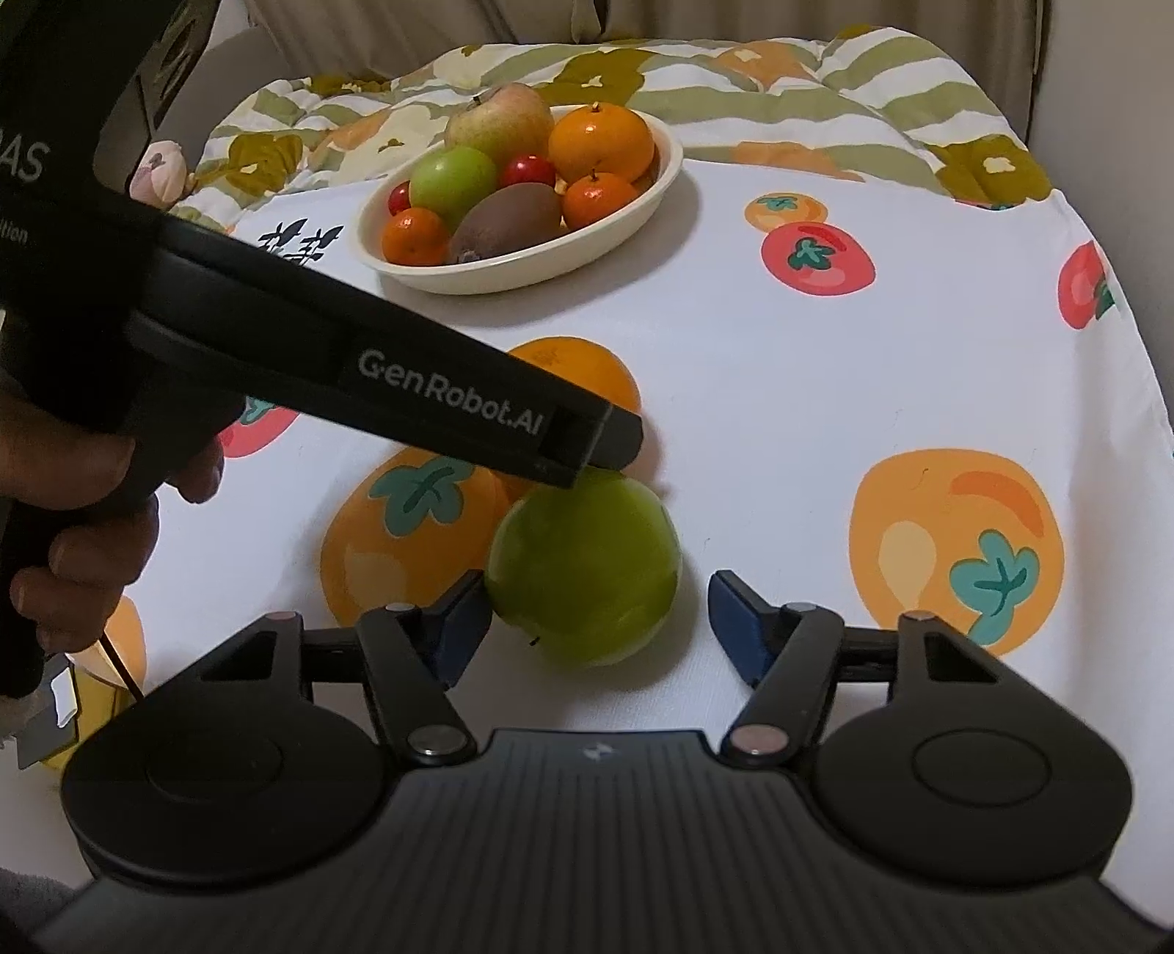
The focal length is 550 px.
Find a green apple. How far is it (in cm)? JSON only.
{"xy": [585, 564], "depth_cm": 11.7}
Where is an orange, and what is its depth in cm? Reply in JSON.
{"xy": [601, 137], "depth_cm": 26.7}
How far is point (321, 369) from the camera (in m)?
0.085
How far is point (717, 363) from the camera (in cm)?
22.0
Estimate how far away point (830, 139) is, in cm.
59.7
